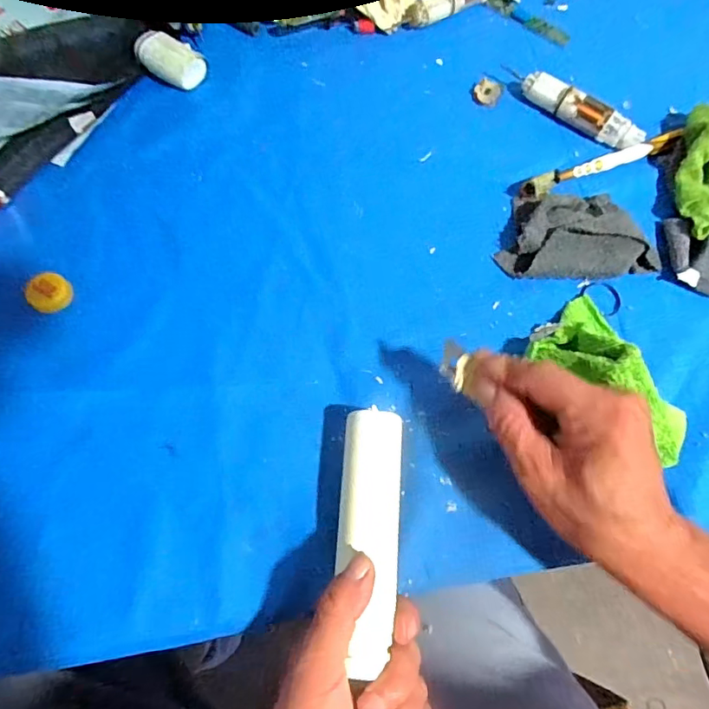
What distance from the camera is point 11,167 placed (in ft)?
1.317

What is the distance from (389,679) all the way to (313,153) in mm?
378

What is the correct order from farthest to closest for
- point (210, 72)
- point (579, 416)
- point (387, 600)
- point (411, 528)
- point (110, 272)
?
point (210, 72) > point (110, 272) > point (411, 528) > point (387, 600) > point (579, 416)

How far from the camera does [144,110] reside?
429 mm

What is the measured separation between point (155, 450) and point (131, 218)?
186 millimetres

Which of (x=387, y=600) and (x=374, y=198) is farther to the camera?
(x=374, y=198)

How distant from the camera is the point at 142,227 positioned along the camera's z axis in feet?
1.262

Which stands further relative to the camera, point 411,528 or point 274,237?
point 274,237

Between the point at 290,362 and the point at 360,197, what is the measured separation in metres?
0.152

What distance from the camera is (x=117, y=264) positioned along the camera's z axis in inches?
14.50

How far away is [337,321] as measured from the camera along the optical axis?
361mm

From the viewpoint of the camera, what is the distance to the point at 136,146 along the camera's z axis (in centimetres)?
41.4

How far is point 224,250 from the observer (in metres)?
0.380

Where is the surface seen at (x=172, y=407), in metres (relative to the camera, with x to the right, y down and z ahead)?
(-0.123, 0.036, 0.335)

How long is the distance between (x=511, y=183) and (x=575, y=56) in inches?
6.86

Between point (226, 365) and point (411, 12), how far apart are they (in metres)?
0.380

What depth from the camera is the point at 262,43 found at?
1.514ft

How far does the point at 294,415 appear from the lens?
1.096 feet

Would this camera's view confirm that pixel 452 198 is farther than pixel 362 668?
Yes

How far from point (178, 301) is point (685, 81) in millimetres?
503

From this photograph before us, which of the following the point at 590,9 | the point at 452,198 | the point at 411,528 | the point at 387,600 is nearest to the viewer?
the point at 387,600

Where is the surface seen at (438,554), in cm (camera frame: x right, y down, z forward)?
(5.2, 12.4, 30.7)

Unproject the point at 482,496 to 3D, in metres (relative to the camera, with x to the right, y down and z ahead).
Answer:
(0.082, 0.091, 0.317)
